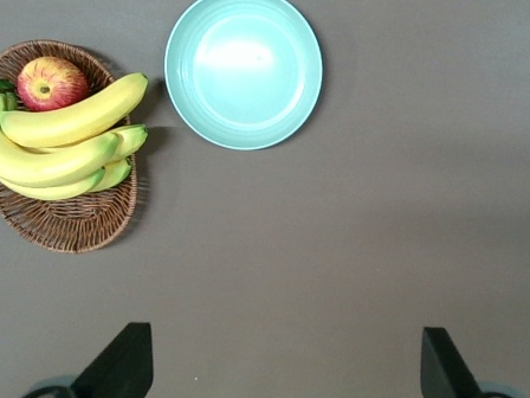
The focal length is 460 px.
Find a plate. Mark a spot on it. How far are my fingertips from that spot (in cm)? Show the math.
Where the fingertips would meet: pixel (287, 352), depth ≈ 16.4 cm
Plate: pixel (244, 69), depth ≈ 58.8 cm
Forward = object depth - fingertip depth = 58.8 - 16.4 = 42.4 cm
Right of the fingertips ≈ -8.2 cm
Down from the fingertips ≈ -20.3 cm
Total distance = √(forward² + right² + down²) = √(42.4² + (-8.2)² + (-20.3)²) = 47.7 cm
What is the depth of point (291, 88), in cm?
59.0
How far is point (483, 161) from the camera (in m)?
0.607
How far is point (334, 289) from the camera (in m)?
0.654
